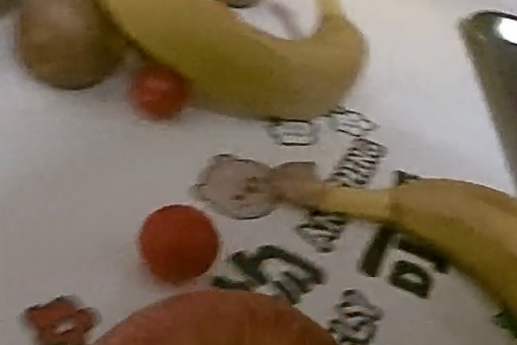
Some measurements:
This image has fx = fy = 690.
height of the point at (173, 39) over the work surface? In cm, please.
3.8 cm.

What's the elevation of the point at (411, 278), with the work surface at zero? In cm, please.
0.0 cm.

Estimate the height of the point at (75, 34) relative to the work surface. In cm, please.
3.0 cm.

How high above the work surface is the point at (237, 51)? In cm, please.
3.6 cm.

